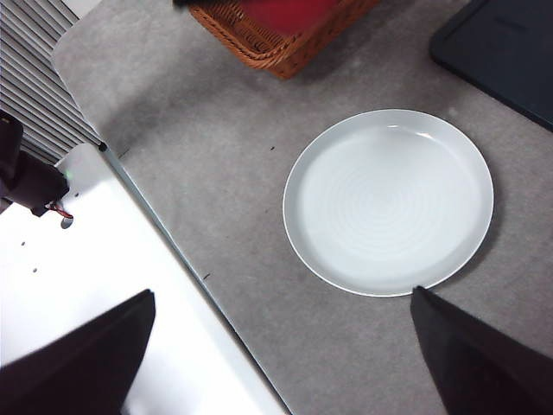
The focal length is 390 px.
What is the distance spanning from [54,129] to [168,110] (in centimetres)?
130.3

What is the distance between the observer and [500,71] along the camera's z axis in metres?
0.378

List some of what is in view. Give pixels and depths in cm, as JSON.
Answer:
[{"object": "basket", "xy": [251, 29], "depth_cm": 52.1}, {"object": "tray", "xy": [505, 47], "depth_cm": 38.7}, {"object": "plate", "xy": [389, 201], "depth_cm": 36.8}]

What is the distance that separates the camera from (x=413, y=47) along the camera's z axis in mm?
429

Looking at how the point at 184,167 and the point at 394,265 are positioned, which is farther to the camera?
the point at 184,167

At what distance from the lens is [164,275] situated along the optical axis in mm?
425

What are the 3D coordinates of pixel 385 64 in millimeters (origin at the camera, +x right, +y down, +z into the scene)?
(113, -157, 433)

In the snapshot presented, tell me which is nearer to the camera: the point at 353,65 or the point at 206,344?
the point at 206,344

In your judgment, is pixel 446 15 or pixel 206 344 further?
pixel 446 15

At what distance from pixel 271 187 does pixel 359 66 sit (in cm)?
17.2

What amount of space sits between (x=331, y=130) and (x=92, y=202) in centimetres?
32.0

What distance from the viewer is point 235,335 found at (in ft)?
1.248

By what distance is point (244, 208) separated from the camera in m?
0.424

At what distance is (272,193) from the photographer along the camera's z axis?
1.376ft

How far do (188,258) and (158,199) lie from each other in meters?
0.094

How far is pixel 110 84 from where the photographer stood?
59.0 cm

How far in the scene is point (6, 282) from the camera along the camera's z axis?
50.2cm

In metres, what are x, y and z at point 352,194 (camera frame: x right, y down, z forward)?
(0.068, -0.012, 0.383)
